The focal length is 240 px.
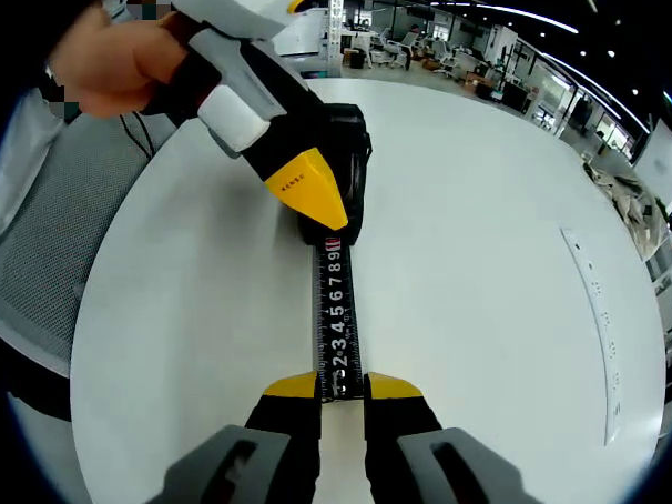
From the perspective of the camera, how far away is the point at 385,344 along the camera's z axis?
13.5 cm

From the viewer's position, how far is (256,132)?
88 mm

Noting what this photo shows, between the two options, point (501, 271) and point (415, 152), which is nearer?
point (501, 271)

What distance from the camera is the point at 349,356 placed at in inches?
4.55

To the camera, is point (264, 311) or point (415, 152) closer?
point (264, 311)

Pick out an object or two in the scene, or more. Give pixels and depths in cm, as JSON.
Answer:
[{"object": "blade", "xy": [337, 305], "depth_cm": 13.2}, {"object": "tape measure case", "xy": [348, 137], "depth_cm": 12.3}]

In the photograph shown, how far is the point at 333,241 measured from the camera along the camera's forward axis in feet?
0.525

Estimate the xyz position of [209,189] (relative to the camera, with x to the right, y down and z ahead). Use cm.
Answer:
(-13.2, -6.6, 21.3)

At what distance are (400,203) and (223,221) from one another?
0.158 meters

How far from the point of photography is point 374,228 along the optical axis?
185 mm

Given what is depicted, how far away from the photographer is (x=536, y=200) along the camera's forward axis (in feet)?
0.744

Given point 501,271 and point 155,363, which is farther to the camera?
point 501,271

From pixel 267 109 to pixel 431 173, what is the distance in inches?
7.77

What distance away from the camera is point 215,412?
10.6 cm

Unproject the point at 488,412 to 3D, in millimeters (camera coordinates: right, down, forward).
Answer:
(102, 107, 105)

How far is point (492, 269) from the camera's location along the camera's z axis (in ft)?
0.545

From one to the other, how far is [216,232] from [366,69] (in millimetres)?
4227

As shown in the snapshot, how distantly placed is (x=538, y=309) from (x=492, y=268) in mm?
61
